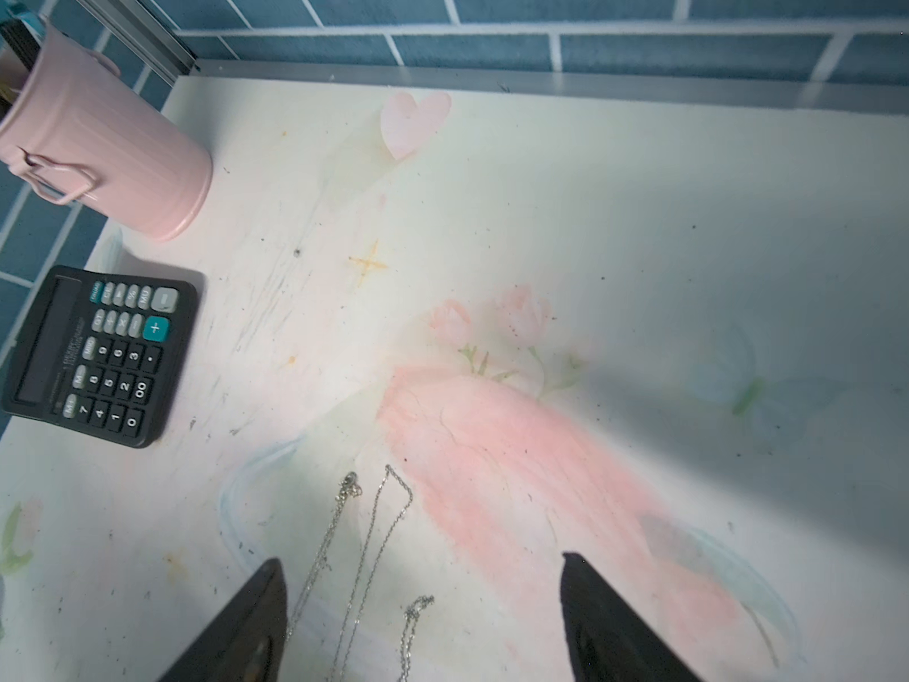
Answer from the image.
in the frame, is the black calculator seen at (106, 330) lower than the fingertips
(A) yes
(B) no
B
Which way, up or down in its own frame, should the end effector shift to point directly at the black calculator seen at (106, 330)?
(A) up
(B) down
B
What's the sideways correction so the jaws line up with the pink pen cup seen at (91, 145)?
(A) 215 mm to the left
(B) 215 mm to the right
A
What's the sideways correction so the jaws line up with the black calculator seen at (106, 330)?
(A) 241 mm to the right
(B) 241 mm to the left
B
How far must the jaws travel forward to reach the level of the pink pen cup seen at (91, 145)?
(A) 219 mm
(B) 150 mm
A
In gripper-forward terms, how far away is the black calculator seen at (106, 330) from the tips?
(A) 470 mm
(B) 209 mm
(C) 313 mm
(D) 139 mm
B
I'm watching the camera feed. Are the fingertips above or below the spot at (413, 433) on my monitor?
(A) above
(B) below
B
